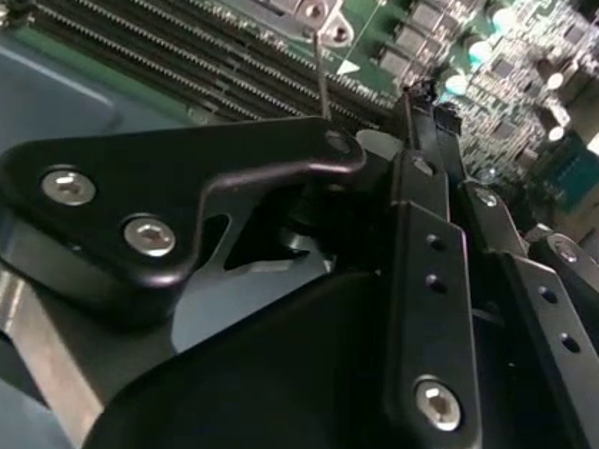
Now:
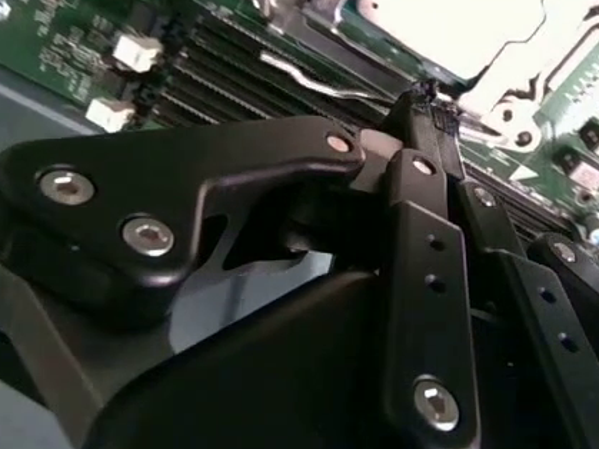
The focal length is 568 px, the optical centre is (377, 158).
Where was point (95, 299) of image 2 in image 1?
on the gripper
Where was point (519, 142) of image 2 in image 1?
[338, 38]
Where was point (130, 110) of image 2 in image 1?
[3, 13]
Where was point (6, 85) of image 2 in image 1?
out of view
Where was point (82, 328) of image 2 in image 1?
on the gripper
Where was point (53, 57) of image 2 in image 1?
out of view
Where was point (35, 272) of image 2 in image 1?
on the gripper
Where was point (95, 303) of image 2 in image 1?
on the gripper
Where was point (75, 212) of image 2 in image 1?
on the gripper
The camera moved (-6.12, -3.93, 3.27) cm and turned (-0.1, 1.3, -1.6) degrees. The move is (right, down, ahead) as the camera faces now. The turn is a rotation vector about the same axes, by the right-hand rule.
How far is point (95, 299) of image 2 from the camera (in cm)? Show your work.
Same point in image 1: it moves with the camera, so can't triangulate
Estimated depth ≈ 6.8 cm
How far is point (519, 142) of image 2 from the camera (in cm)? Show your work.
Same point in image 1: (338, 38)
Lens distortion: small
With the camera's turn undone = (338, 38) rotated by (0.1, -1.3, 1.6) degrees = (328, 36)
Shift in x = 328 - 519 = -191 px
Pixels from centre = 328 - 377 = -49 px
Depth = (focal length * move right - pixels from centre * move ahead) / shift = (568 * (-6.12) - (-49) * 3.27) / (-191) = (-3476.16 - (-160.23)) / (-191) = -3315.93 / (-191) = 17.4 cm
